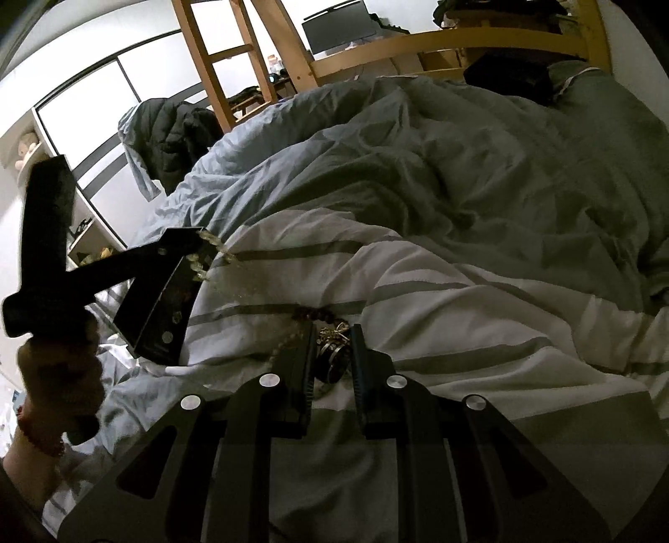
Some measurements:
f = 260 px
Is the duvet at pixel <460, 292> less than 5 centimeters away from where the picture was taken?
no

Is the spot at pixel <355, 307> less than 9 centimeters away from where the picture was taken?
no

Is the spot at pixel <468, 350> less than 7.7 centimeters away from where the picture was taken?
no

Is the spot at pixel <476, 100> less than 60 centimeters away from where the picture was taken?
yes

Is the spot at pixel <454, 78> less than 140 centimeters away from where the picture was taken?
yes

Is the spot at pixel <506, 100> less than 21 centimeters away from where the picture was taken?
no

